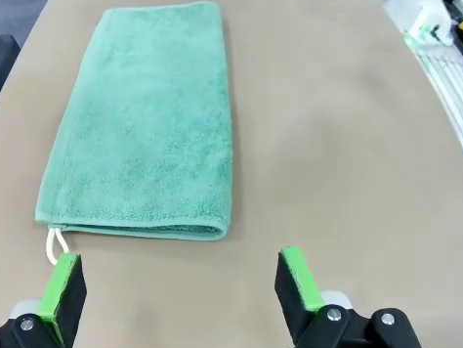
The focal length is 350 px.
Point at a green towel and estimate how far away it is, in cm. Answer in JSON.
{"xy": [140, 165], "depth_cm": 33.8}
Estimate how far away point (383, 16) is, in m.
0.517
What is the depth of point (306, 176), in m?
0.334
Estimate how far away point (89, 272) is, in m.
0.281
